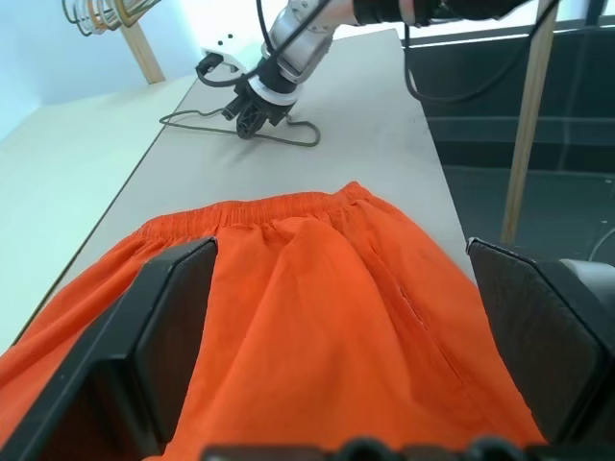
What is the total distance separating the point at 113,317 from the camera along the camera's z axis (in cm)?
6.5

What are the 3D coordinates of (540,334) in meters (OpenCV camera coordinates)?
(0.046, 0.020, 0.073)

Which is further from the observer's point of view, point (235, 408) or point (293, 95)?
point (293, 95)

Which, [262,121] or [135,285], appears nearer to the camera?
[135,285]

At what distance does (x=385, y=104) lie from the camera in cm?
48.0

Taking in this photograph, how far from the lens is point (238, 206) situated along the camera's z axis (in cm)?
36.6

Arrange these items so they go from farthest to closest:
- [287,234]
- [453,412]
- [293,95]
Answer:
[293,95] → [287,234] → [453,412]

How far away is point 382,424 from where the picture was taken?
19.3cm

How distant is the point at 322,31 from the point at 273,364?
31.9cm

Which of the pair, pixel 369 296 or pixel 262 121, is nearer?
pixel 369 296

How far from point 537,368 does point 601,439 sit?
0.01 meters

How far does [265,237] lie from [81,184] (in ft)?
1.12

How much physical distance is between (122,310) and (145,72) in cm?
85.9

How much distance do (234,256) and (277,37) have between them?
0.23m

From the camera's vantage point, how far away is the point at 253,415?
20.2cm

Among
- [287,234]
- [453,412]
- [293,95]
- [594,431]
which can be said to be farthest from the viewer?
[293,95]

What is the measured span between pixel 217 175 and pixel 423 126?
0.800 feet

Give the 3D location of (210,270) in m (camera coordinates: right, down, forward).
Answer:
(-0.025, 0.010, 0.100)

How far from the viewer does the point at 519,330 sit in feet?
0.26

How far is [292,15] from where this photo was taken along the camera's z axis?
14.48 inches

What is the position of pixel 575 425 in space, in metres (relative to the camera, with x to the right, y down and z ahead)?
(0.047, 0.034, 0.065)

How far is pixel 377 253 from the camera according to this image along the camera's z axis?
285 millimetres

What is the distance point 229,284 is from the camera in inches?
11.52
